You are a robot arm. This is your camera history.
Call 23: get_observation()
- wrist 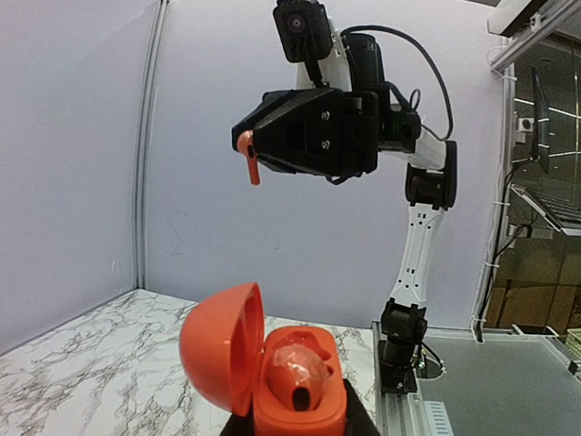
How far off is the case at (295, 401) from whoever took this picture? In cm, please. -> 5.7
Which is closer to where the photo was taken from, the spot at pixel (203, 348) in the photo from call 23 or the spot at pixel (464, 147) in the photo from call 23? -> spot at pixel (203, 348) in the photo from call 23
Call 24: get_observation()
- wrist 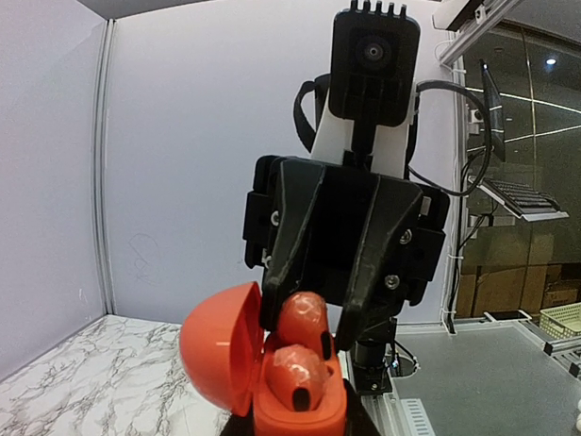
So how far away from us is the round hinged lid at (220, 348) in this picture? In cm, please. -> 6.6
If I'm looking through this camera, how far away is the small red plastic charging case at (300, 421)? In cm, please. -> 6.2
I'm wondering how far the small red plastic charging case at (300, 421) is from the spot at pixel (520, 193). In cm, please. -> 85.9
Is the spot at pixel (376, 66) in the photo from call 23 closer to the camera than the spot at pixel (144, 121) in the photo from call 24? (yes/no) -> yes
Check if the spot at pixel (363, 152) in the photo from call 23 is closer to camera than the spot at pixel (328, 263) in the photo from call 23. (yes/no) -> yes
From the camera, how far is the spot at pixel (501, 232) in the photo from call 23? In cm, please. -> 68.7
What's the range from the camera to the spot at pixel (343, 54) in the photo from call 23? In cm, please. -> 23.3
